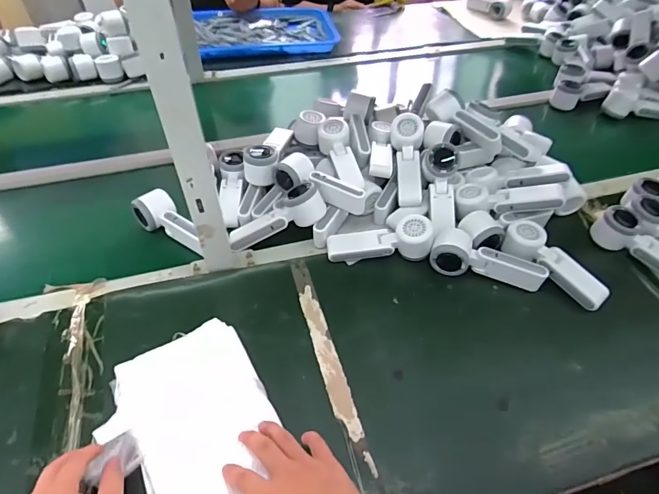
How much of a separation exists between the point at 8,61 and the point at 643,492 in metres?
1.93

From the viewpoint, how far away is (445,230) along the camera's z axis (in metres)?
0.68

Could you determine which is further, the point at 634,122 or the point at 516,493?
the point at 634,122

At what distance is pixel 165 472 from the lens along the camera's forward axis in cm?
43.3

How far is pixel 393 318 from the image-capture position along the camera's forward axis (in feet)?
1.96

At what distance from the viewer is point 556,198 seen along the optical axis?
2.148 feet

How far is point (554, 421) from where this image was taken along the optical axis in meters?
0.52

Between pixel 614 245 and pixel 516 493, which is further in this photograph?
pixel 614 245

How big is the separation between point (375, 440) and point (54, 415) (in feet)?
1.26

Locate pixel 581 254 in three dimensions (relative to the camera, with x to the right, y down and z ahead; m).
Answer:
(0.451, 0.013, 0.765)

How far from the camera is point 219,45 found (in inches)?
46.77

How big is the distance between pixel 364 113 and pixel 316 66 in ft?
1.62

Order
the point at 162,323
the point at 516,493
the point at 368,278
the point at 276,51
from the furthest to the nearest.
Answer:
1. the point at 276,51
2. the point at 368,278
3. the point at 162,323
4. the point at 516,493

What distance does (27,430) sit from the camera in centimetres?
50.4

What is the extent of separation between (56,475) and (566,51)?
137.2 cm

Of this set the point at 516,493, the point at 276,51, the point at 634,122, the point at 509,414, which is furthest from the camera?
the point at 276,51

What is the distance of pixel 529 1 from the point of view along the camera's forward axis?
1420 millimetres

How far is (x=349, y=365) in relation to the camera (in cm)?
55.7

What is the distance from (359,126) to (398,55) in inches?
24.72

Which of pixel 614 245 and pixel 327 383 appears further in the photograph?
pixel 614 245

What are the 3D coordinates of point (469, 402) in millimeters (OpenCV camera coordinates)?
(174, 193, 530)

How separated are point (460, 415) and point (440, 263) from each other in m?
0.22

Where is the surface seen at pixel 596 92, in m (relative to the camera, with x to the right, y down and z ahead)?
(0.620, -0.359, 0.992)
